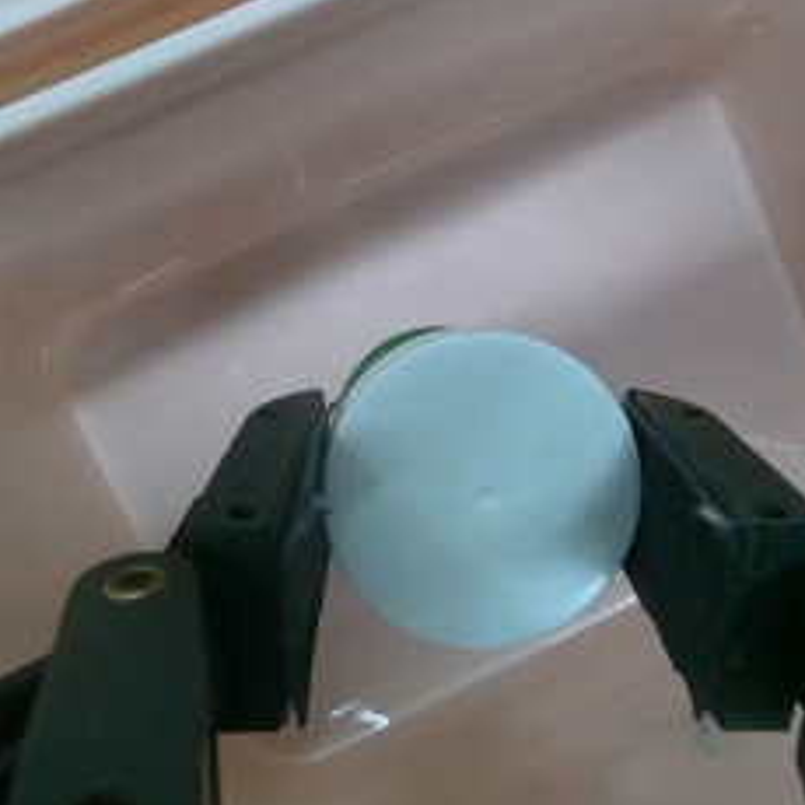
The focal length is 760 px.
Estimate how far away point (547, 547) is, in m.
0.091
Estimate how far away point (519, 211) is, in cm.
21.4
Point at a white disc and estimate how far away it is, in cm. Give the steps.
Position in the image: (481, 463)
Opposite edges: (327, 488), (638, 488)
Span in the image = 638 - 327 = 311 px
Real span ≈ 3.7 cm
Distance = focal length · real span / span in the image = 760 · 3.7 / 311 = 9.0 cm
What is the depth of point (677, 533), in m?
0.082
